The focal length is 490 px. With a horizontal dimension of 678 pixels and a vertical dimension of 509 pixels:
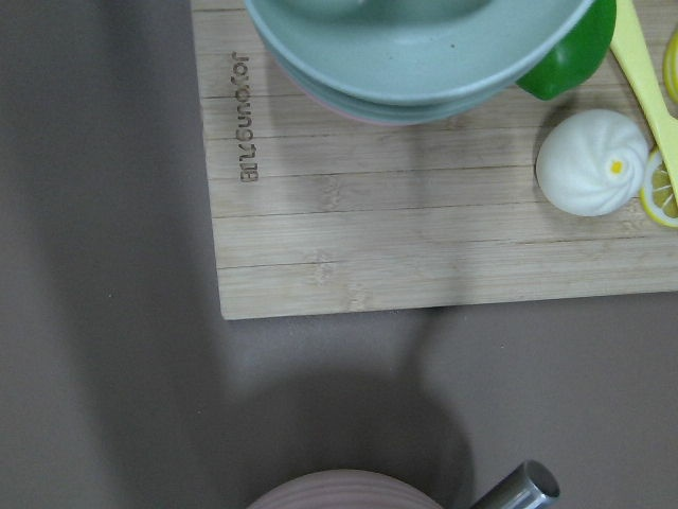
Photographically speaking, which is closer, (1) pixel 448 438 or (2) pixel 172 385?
(2) pixel 172 385

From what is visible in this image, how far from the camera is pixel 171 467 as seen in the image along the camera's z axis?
0.33 m

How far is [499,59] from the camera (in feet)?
0.59

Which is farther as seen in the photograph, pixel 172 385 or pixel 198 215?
pixel 172 385

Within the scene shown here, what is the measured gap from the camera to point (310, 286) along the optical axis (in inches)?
11.81

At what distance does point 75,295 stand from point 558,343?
31.9 centimetres

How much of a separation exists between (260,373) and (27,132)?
0.20m

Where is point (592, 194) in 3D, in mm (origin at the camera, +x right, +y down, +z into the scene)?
(138, -32, 269)

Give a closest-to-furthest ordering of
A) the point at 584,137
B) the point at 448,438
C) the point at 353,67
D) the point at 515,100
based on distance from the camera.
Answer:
the point at 353,67, the point at 584,137, the point at 515,100, the point at 448,438

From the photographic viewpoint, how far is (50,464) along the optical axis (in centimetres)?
32.8

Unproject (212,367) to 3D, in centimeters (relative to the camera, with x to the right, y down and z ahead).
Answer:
(-8.4, 7.5, 32.2)

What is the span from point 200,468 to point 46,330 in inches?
5.37

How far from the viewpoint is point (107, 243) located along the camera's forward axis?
0.990ft

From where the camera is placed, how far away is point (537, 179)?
0.30m

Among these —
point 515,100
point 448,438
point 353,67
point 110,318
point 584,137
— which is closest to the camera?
point 353,67

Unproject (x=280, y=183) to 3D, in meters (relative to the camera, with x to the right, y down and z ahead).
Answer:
(-0.035, -0.040, 0.286)

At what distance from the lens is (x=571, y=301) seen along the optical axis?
1.085ft

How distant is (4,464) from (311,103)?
1.023ft

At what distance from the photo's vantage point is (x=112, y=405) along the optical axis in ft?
1.06

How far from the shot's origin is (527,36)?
0.583 feet

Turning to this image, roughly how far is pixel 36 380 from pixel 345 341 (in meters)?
0.20

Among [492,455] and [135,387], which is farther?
[492,455]

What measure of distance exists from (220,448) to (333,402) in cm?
8.3
